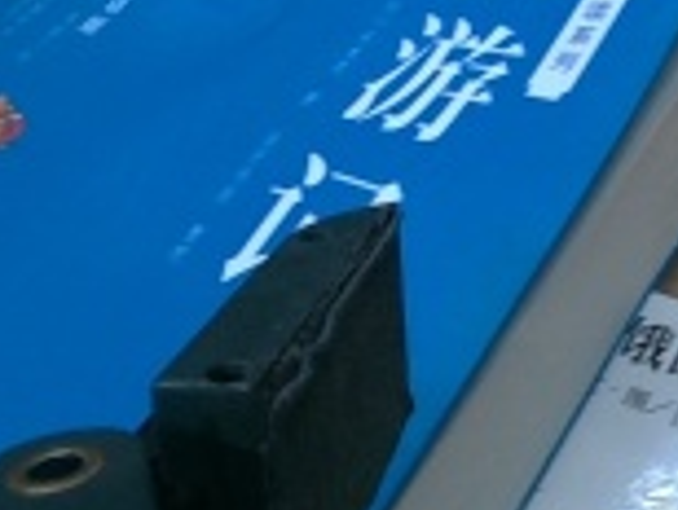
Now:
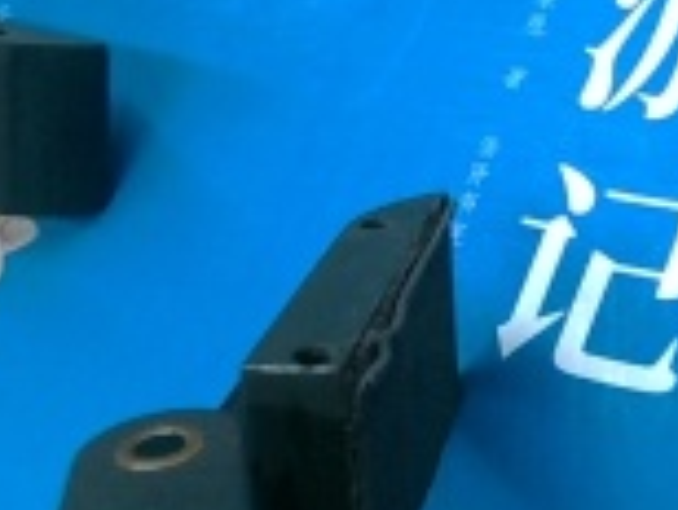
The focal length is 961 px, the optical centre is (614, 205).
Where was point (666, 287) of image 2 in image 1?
hidden
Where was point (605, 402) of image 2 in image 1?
hidden
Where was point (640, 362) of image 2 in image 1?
hidden
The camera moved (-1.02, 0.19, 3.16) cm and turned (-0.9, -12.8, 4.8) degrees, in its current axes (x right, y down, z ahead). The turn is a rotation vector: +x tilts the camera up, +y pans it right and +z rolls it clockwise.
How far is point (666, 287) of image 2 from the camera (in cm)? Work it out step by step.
In image 1: hidden, so can't triangulate
Depth by eye: about 9.5 cm
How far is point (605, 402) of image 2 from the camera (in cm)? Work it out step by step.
In image 1: hidden, so can't triangulate
Depth by eye: about 9.3 cm
